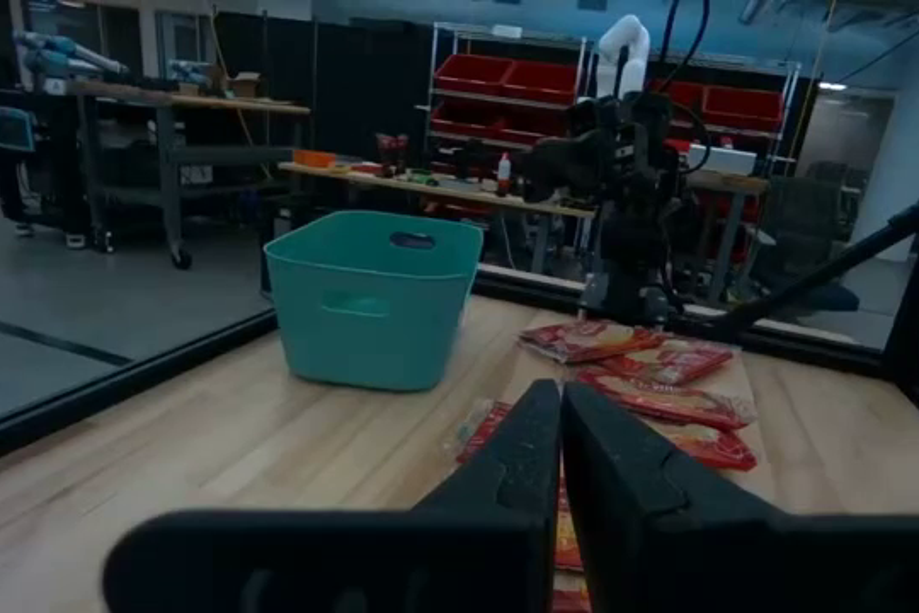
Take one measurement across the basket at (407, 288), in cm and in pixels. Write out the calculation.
Physical size ≈ 17.1 cm
Opposite edges: (273, 287), (462, 311)
Apparent size = √((462 - 273)² + (311 - 287)²) = 191 px
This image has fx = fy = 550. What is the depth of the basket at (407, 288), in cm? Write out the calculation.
Depth = focal length × physical size / apparent size = 550 × 17.1 / 191 = 49.2 cm
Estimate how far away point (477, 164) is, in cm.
341.5
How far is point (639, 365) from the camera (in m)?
0.619
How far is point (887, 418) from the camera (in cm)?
60.4
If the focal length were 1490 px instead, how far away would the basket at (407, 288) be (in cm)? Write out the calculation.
Depth = focal length × physical size / apparent size = 1490 × 17.1 / 191 = 133.4 cm
